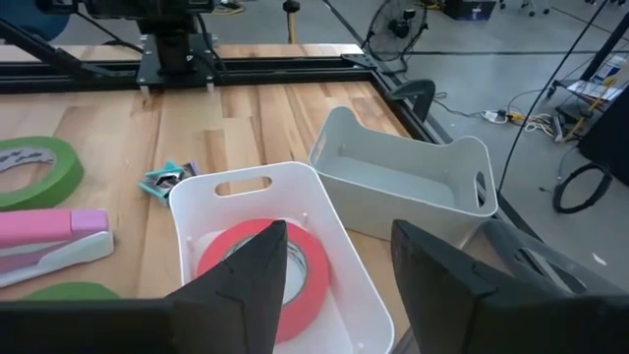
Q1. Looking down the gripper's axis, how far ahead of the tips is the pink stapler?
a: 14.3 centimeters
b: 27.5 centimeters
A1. a

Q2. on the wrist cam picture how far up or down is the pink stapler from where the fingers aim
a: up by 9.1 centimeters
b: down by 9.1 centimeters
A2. b

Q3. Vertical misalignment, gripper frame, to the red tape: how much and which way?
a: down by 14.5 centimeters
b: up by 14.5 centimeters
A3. a

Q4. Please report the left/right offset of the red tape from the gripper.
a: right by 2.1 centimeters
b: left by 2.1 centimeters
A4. b

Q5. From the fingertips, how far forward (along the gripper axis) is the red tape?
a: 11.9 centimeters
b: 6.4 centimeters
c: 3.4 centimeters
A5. a

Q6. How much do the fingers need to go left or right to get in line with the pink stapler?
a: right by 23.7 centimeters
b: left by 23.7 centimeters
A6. b

